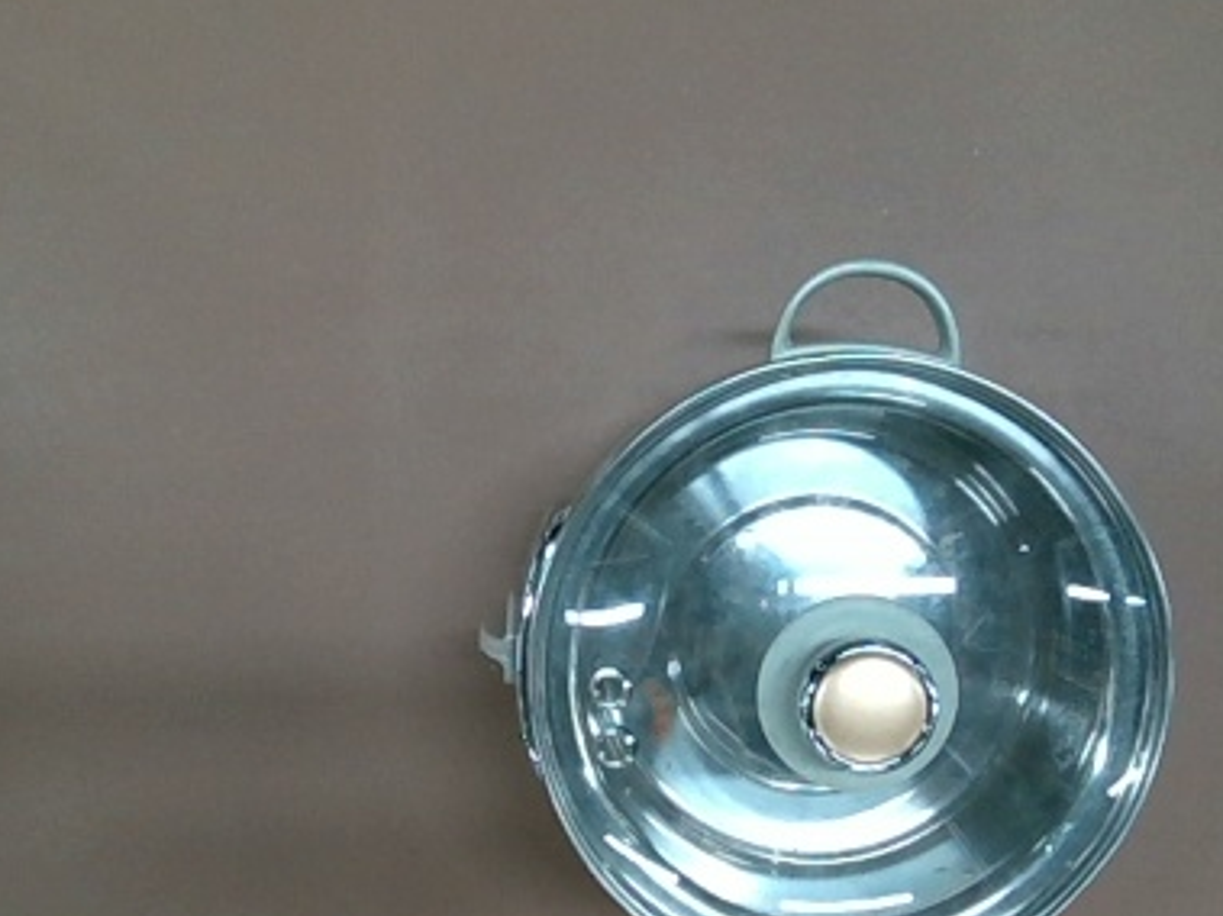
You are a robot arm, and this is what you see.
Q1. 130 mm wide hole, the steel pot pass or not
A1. no

